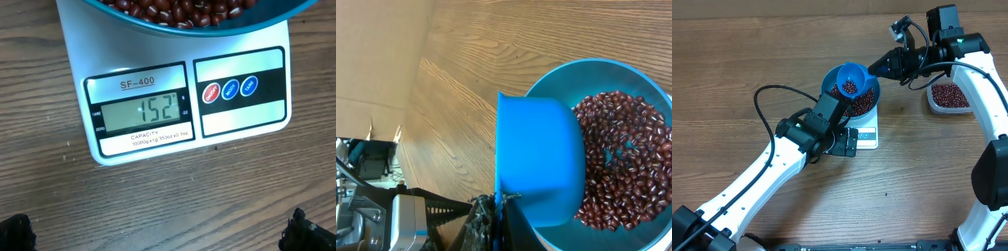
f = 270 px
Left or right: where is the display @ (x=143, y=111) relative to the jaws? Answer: left
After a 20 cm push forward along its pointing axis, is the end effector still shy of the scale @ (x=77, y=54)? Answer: no
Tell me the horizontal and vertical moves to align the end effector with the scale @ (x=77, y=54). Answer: left 5.4 cm and up 4.5 cm
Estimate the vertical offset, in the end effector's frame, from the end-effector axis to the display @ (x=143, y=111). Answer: up 0.7 cm
